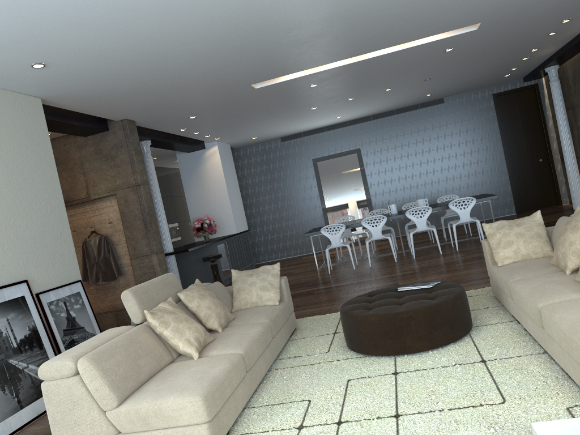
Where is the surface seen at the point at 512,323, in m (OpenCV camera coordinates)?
(1.75, 0.84, 3.96)

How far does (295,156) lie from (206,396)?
32.9 feet

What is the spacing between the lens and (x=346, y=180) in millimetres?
12202

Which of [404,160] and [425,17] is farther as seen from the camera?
[404,160]

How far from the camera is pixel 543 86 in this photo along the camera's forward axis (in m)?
11.3

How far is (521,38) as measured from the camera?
749 cm

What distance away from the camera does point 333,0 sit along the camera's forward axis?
14.7 feet

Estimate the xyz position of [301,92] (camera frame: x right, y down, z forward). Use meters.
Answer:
(0.17, -1.97, 7.92)

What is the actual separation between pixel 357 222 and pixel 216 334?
5.48m

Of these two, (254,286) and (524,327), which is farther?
(254,286)

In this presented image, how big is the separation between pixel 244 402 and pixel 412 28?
179 inches

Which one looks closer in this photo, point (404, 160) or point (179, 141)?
point (179, 141)

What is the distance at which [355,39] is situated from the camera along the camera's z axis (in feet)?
18.9

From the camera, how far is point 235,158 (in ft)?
41.9

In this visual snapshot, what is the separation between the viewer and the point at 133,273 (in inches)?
288

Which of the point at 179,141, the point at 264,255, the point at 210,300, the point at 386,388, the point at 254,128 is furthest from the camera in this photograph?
the point at 264,255

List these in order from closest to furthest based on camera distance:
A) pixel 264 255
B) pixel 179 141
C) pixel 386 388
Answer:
pixel 386 388 < pixel 179 141 < pixel 264 255

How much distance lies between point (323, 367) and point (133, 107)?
446 cm

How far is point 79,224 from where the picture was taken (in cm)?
754

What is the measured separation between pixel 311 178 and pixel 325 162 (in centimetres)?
51

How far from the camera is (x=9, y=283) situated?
14.7 ft

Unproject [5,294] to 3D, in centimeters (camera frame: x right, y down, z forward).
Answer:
(-248, 67, 437)

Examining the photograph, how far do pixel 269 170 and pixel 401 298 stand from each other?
8718mm
